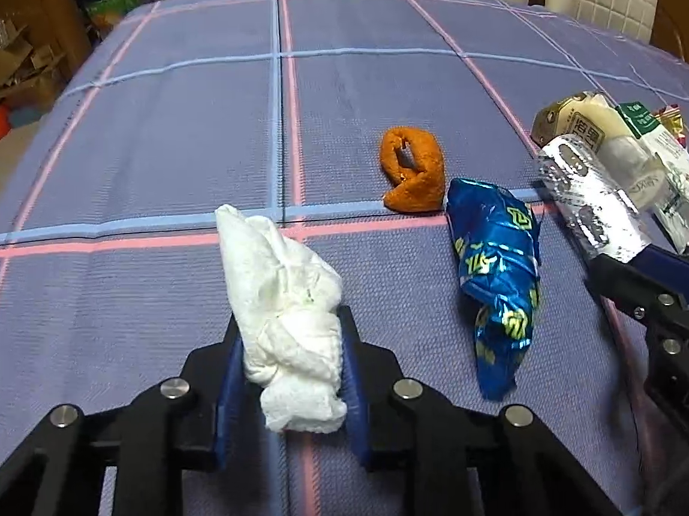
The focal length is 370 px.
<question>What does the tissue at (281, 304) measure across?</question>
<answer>About 3.0 cm, judging by the image.</answer>
